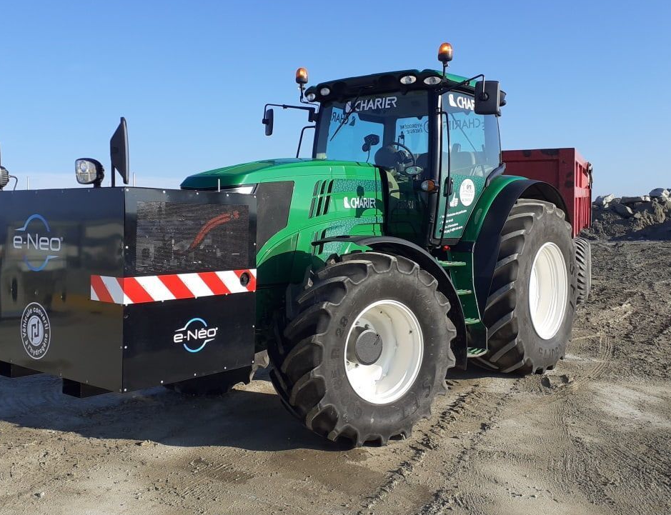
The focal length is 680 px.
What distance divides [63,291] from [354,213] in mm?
2078

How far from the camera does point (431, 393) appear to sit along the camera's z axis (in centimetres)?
443

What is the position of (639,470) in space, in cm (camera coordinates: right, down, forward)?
(172, 120, 387)

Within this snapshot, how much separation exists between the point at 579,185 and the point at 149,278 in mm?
7866

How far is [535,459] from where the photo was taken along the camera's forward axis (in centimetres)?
406

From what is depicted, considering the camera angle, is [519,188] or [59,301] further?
[519,188]

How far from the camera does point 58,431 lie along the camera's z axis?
15.0 ft

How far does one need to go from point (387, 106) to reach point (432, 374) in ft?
7.45

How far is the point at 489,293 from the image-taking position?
543 cm

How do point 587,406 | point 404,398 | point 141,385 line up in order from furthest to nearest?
1. point 587,406
2. point 404,398
3. point 141,385

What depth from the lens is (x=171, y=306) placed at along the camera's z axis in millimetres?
3517

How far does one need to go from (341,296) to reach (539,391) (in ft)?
8.17

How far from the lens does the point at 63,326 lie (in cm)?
362

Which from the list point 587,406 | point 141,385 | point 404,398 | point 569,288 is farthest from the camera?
point 569,288

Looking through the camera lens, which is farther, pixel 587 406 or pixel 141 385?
pixel 587 406

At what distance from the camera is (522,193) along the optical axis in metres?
6.37

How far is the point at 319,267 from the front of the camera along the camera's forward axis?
4397mm

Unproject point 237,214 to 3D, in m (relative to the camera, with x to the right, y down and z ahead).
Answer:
(-0.55, -0.24, 3.81)

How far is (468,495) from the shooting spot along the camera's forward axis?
3557 millimetres

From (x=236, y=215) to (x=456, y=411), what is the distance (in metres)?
2.31

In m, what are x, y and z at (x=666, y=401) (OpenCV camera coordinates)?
(2.51, 1.09, 5.19)

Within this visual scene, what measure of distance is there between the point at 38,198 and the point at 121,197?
77cm
